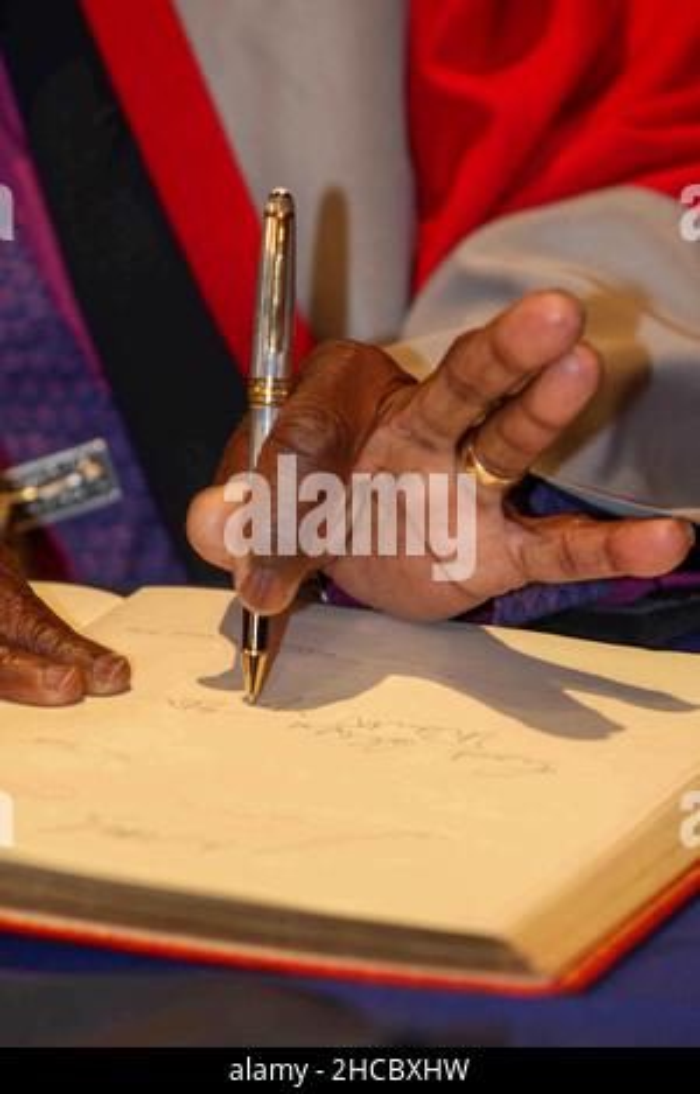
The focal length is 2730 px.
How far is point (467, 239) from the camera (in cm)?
91.8
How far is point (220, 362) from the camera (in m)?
0.919
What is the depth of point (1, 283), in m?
0.913
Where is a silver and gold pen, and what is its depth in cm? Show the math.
Pixel: (269, 386)
Opposite edges: (250, 698), (278, 190)
Span in pixels = sqrt((278 - 250)**2 + (698 - 190)**2) = 509 px
True span ~ 13.4 cm
Depth = focal length * true span / span in pixels = 2730 * 13.4 / 509 = 71.9 cm
